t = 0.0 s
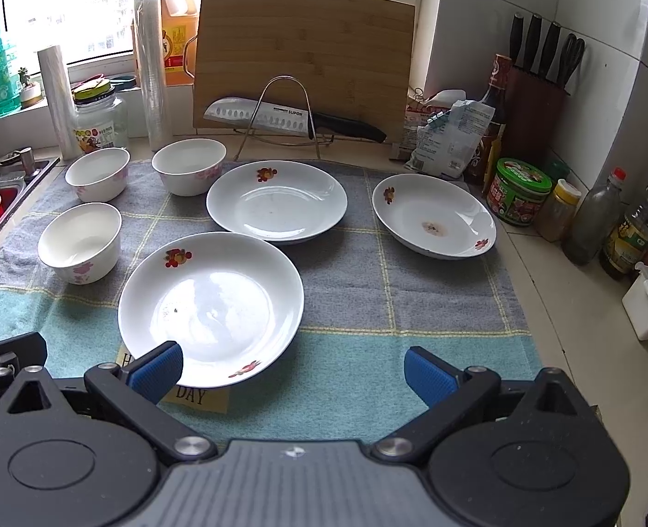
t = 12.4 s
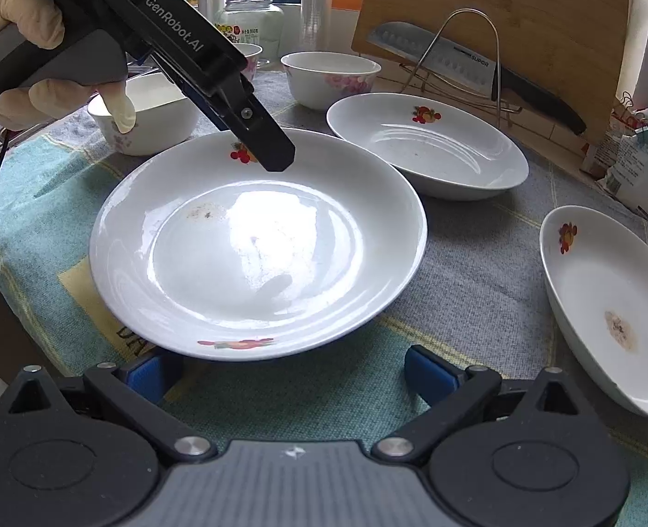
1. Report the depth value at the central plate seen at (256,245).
18cm
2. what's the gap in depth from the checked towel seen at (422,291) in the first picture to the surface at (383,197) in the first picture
9cm
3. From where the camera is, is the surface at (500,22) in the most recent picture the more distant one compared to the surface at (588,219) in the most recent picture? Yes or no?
Yes
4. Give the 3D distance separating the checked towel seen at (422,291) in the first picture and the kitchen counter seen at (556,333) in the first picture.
20cm
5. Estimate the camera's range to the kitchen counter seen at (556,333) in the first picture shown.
37cm
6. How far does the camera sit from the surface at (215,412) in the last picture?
13cm
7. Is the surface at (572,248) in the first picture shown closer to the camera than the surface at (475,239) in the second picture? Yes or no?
No
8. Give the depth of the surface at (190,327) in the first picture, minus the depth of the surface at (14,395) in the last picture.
27cm
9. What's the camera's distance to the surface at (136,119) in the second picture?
23cm
